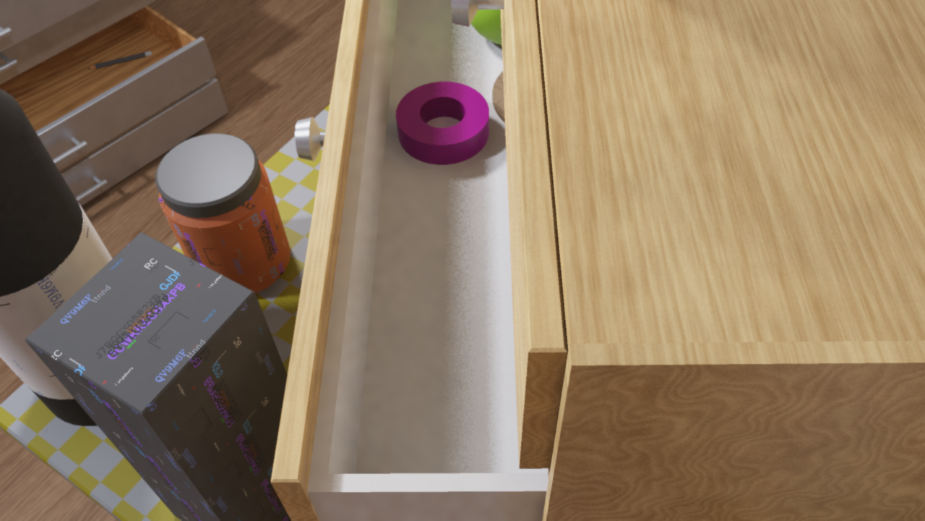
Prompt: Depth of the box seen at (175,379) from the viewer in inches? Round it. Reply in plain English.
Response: Seen from the camera, the box seen at (175,379) lies at a depth of 13 inches.

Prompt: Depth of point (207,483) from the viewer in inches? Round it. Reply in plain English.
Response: Seen from the camera, point (207,483) lies at a depth of 16 inches.

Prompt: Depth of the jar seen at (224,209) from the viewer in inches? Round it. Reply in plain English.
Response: Seen from the camera, the jar seen at (224,209) lies at a depth of 22 inches.

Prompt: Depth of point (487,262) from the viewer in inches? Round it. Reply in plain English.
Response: Seen from the camera, point (487,262) lies at a depth of 20 inches.

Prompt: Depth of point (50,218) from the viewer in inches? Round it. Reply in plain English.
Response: Seen from the camera, point (50,218) lies at a depth of 17 inches.

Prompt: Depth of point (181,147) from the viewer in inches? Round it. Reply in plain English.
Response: Seen from the camera, point (181,147) lies at a depth of 23 inches.

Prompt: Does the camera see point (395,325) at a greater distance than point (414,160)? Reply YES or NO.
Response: NO.

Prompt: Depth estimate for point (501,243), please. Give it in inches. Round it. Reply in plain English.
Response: The distance between the lens and point (501,243) is 20 inches.

